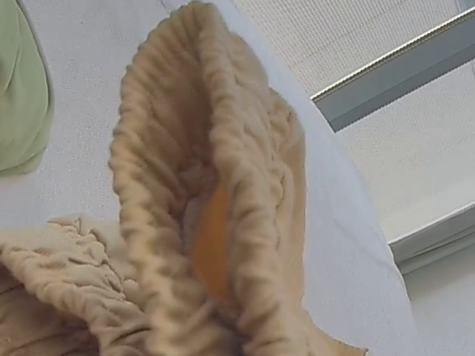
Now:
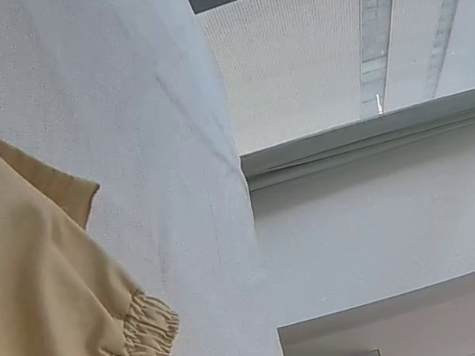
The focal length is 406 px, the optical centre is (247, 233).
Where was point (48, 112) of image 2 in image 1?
[304, 292]
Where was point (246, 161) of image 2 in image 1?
[396, 249]
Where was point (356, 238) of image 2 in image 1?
out of view
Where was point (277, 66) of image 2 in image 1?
[412, 158]
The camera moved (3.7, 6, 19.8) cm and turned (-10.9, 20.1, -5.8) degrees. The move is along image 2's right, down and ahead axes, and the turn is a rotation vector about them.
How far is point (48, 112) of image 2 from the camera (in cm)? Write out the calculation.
Same point in image 1: (304, 292)
Lens distortion: too large to triangulate
Depth by eye ≈ 25.7 cm
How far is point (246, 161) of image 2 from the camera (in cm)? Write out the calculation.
Same point in image 1: (396, 249)
Lens distortion: too large to triangulate
Depth by eye ≈ 198.0 cm
